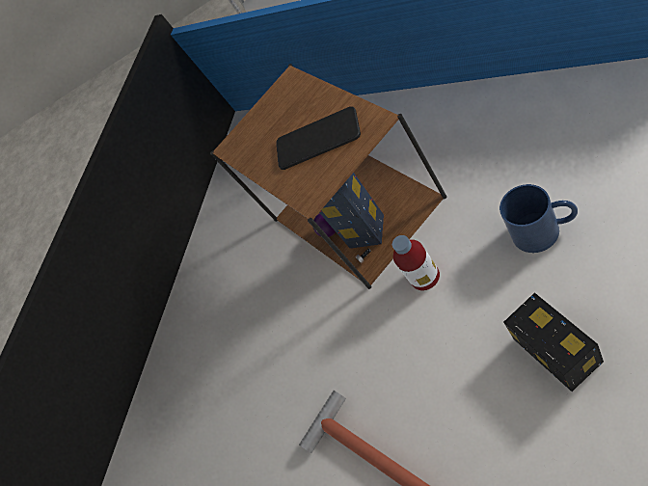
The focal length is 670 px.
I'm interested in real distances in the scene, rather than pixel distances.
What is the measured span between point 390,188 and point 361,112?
0.828 ft

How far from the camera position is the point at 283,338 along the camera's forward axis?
1.30m

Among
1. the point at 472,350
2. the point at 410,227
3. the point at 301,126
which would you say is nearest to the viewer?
the point at 472,350

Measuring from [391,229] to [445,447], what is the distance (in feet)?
1.43

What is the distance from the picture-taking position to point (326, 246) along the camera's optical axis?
4.468 ft

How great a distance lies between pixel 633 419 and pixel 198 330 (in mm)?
841

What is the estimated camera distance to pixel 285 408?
48.22 inches

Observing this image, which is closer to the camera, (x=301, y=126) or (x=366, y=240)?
(x=301, y=126)

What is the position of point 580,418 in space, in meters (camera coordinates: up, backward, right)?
(-0.261, -0.996, 0.381)

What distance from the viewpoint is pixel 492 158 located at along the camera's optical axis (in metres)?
1.29

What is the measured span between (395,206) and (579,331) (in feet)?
1.52

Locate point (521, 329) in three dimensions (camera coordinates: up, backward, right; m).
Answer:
(-0.132, -1.024, 0.301)

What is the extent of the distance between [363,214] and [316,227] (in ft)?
0.55

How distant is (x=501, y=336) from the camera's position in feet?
3.65

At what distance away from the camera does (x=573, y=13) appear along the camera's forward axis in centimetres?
120.2

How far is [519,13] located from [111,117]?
2.698ft

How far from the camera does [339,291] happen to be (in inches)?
51.13

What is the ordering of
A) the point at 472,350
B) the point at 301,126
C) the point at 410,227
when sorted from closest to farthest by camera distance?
the point at 472,350 < the point at 301,126 < the point at 410,227

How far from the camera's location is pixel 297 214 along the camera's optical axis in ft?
4.72

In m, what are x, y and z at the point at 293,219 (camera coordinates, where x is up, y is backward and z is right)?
(0.051, -1.438, -0.065)

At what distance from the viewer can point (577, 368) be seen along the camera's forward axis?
97.6 centimetres
